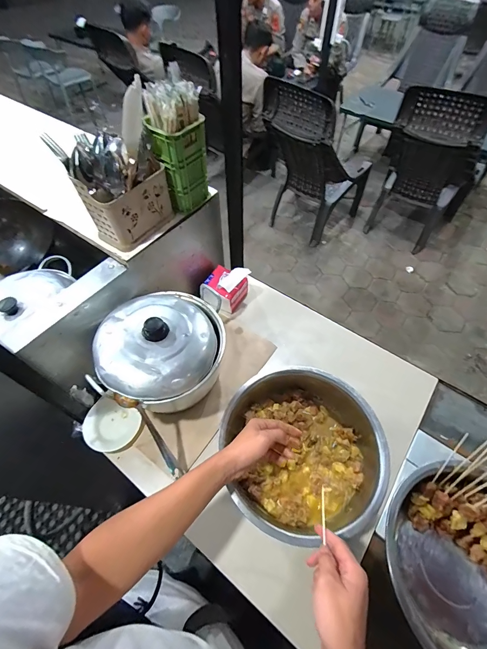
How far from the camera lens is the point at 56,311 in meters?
0.570

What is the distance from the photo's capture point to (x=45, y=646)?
24.4 cm

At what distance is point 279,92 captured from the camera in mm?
1616

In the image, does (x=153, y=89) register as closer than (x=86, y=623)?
No

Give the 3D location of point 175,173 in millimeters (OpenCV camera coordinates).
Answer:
(-137, -305, 610)

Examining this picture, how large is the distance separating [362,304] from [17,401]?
193.0 centimetres

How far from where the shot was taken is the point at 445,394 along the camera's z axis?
72.3cm

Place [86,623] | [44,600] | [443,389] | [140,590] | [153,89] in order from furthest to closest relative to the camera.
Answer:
1. [443,389]
2. [153,89]
3. [140,590]
4. [86,623]
5. [44,600]

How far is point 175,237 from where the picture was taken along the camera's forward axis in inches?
27.01

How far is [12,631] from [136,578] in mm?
165

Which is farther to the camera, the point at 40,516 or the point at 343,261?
the point at 343,261

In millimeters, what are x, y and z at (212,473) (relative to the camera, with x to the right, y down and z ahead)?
(-45, 216, 438)

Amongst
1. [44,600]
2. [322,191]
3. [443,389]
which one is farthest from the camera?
[322,191]

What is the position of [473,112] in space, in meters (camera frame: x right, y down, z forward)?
(1.116, -1.027, 1.462)

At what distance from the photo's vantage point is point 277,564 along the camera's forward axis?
53.4cm

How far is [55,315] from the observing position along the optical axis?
56.5cm

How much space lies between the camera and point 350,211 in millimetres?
2587

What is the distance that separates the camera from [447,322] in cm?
195.6

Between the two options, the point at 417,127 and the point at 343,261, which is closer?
the point at 417,127

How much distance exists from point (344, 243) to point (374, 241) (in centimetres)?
22.7

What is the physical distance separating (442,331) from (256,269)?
1288mm

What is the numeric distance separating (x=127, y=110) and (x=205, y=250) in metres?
0.375

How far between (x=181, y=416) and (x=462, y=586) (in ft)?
1.928
